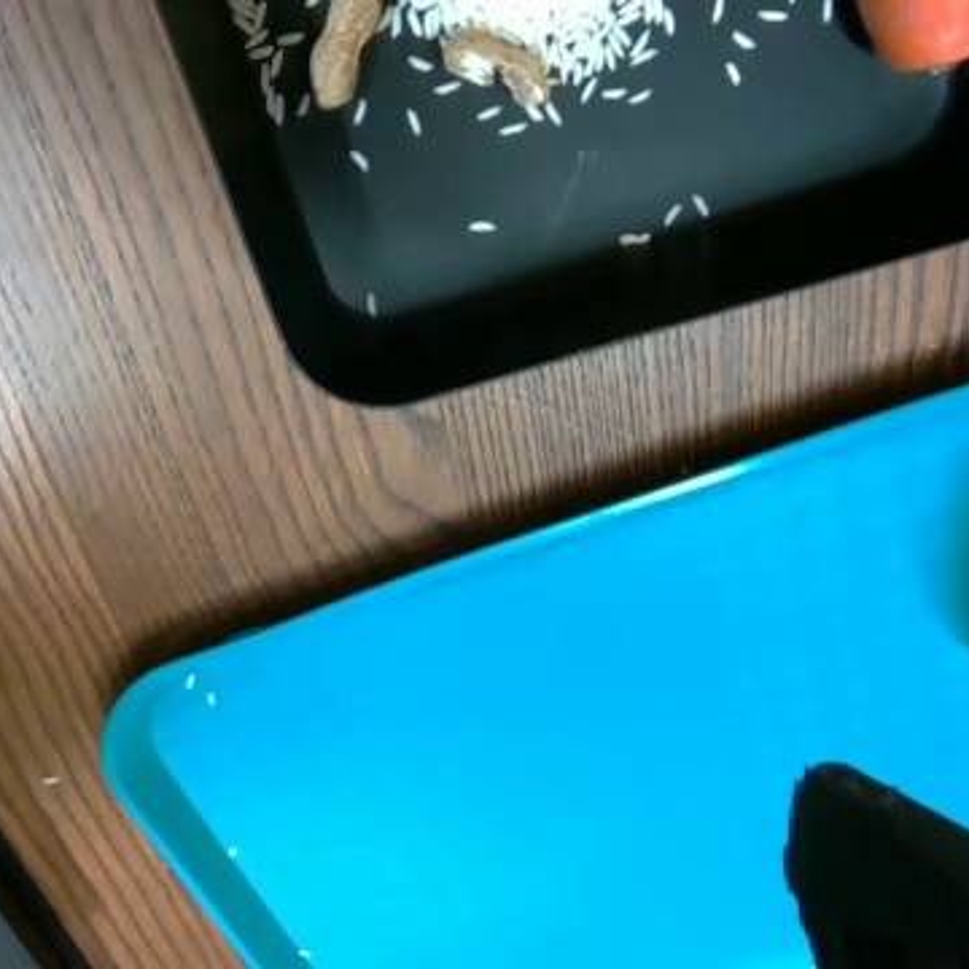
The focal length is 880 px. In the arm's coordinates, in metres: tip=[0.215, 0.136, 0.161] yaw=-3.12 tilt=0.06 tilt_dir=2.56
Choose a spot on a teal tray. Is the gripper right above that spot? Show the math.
Teal tray: pixel (461, 776)
Going straight down, the gripper lands at: (347, 332)
Error right in the image ≈ 0.041 m
Error up in the image ≈ -0.177 m
Image right, in the arm's axes = (cos(yaw), sin(yaw)) = (cos(-3.12), sin(-3.12)) = (-1.000, -0.022)
Image up, in the arm's axes = (-sin(yaw), cos(yaw)) = (0.022, -1.000)
Move = error right × image right + error up × image up = 0.041 × (-1.000, -0.022) + (-0.177) × (0.022, -1.000) = (-0.045, 0.176) m
Goal = tip + move = (0.215, 0.136) + (-0.045, 0.176) = (0.170, 0.312) m
Length of the move = √((-0.045)² + 0.176²) = 0.182 m
Lined up (within 0.02 m)? 0.182 ≥ 0.02, so no
